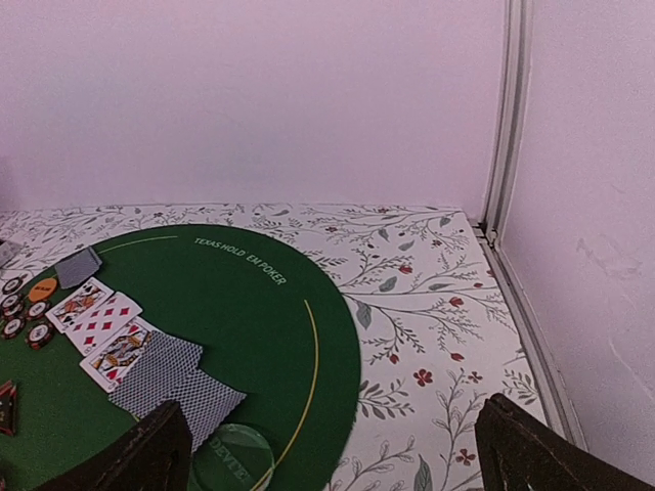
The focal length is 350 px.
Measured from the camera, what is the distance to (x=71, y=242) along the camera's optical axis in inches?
18.59

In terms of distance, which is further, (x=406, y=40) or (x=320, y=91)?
(x=320, y=91)

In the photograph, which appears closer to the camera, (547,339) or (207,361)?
(207,361)

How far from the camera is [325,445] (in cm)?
21.8

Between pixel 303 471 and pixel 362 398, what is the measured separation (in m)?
0.075

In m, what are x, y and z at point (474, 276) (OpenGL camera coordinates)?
(0.166, -0.038, -0.376)

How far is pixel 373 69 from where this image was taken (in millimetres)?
424

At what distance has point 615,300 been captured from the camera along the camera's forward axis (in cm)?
22.2

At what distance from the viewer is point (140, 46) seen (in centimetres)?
42.4

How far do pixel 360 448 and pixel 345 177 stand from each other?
0.384 metres

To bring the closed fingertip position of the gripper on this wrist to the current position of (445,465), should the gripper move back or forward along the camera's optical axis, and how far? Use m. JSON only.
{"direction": "forward", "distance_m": 0.105}

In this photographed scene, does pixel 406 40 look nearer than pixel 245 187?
Yes

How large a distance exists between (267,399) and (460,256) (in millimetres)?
282

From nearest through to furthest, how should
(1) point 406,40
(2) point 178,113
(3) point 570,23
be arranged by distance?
(3) point 570,23 → (1) point 406,40 → (2) point 178,113

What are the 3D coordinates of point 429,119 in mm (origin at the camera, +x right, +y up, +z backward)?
(140, 173, -452)

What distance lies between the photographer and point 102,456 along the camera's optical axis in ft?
0.191

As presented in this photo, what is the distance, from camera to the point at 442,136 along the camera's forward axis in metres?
0.464

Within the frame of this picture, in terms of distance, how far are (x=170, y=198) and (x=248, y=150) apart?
176mm

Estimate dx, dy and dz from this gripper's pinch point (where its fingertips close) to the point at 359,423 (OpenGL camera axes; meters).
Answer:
(0.021, -0.081, -0.141)

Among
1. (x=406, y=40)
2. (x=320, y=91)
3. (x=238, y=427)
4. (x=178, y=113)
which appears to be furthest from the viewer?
(x=178, y=113)

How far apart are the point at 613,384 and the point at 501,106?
0.373m

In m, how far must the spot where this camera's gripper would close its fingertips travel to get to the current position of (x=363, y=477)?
0.149

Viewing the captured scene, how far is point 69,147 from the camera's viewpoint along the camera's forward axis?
522mm

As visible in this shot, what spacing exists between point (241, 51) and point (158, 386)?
42.4cm

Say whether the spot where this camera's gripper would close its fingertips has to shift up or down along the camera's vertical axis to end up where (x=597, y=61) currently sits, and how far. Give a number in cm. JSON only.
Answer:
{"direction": "up", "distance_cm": 21.9}

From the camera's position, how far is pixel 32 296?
1.143ft

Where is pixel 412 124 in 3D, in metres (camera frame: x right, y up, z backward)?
(0.117, 0.166, -0.459)
